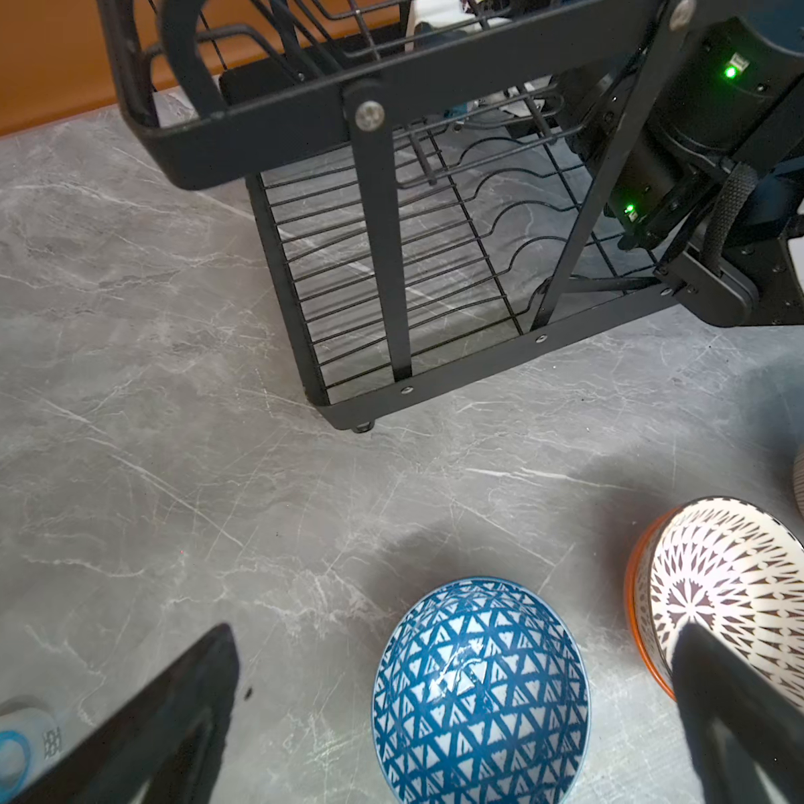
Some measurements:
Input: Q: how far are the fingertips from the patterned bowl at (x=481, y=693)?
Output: approx. 22.2cm
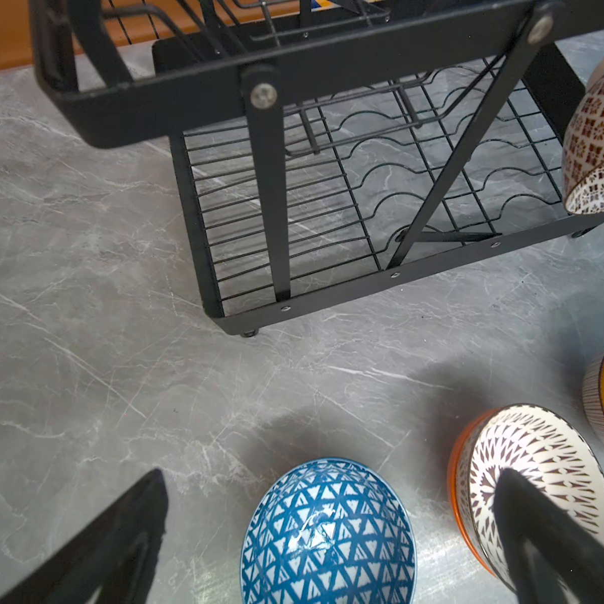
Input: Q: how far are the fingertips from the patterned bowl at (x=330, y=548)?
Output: approx. 21.5cm
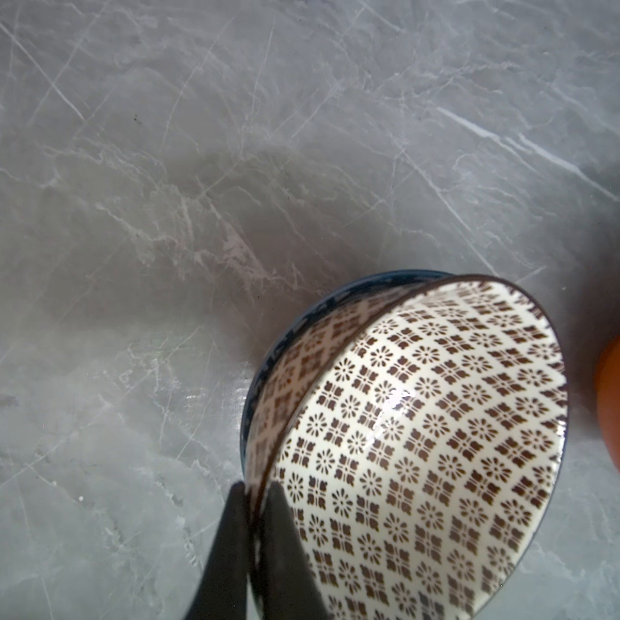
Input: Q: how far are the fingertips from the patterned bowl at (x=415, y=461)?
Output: approx. 9.5cm
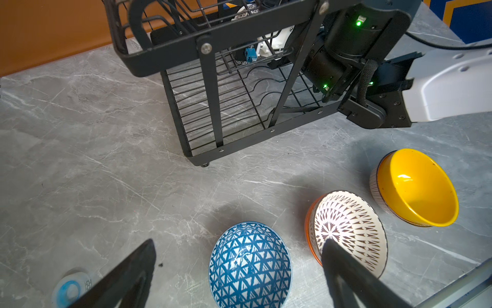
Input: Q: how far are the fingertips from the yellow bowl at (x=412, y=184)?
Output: approx. 36.1cm
